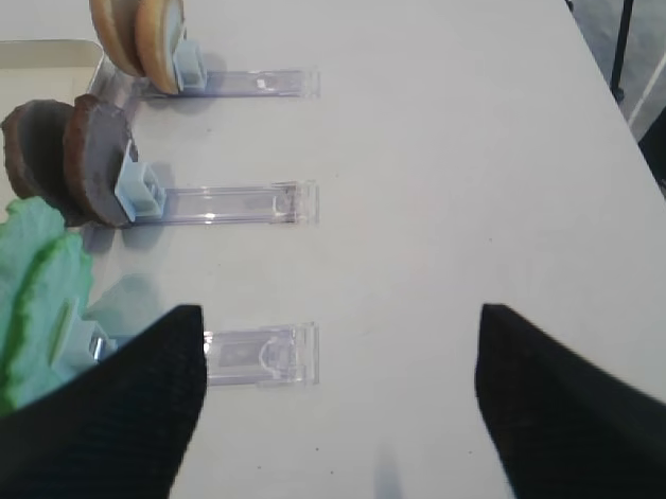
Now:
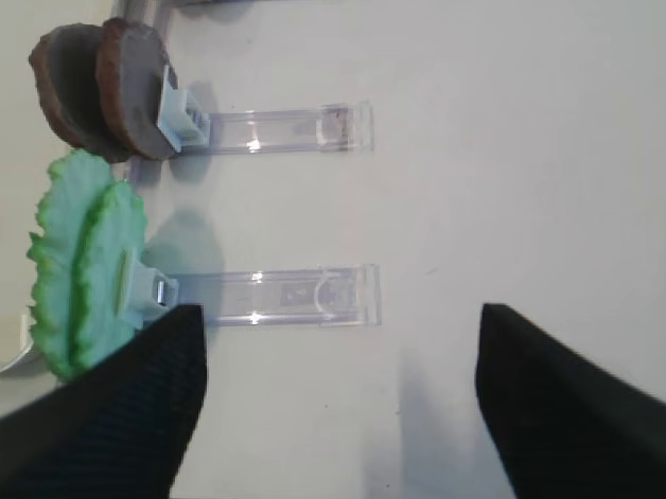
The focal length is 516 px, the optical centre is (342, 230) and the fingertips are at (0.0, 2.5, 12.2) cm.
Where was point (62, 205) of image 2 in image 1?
[16, 238]
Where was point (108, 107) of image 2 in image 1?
[70, 167]
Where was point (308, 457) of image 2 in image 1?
out of view
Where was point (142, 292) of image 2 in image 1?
[79, 344]
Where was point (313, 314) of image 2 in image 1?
[254, 373]
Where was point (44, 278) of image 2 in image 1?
out of view
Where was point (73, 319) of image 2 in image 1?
[8, 350]
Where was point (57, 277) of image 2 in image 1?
[1, 303]
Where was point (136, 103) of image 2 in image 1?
[97, 168]
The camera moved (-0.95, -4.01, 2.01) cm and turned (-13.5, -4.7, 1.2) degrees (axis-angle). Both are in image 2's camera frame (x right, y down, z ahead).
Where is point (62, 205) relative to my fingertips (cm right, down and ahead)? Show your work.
Same point in image 1: (16, 238)
Lens distortion: small
With the camera's turn undone = (16, 238) rotated by (13.5, 4.7, -1.2) degrees = (65, 123)
Parallax in y = 123 − 205 = -82 px
Pixels from centre = 123 − 230 = -107 px
Depth = (focal length × move down − pixels from centre × move ahead) ÷ parallax = (516 × (-4.01) − (-107) × 2.01) ÷ (-82) = (-2069.16 − (-215.07)) ÷ (-82) = -1854.09 ÷ (-82) = 22.6 cm
Right of the camera ≈ -12.0 cm
Down from the camera ≈ -1.1 cm
From the fingertips = (right, down, depth) − fingertips = (-12.0, -1.1, 22.6) − (0.0, 2.5, 12.2) = (-12.0, -3.6, 10.4) cm
Between the fingers? no
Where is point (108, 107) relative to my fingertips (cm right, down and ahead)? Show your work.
Same point in image 1: (70, 167)
Lens distortion: small
With the camera's turn undone = (70, 167) rotated by (13.5, 4.7, -1.2) degrees = (106, 48)
Parallax in y = 48 − 107 = -59 px
Pixels from centre = 48 − 230 = -182 px
Depth = (focal length × move down − pixels from centre × move ahead) ÷ parallax = (516 × (-4.01) − (-182) × 2.01) ÷ (-59) = (-2069.16 − (-365.82)) ÷ (-59) = -1703.34 ÷ (-59) = 28.9 cm
Right of the camera ≈ -12.9 cm
Down from the camera ≈ -6.8 cm
From the fingertips = (right, down, depth) − fingertips = (-12.9, -6.8, 28.9) − (0.0, 2.5, 12.2) = (-12.9, -9.3, 16.7) cm
Between the fingers? no
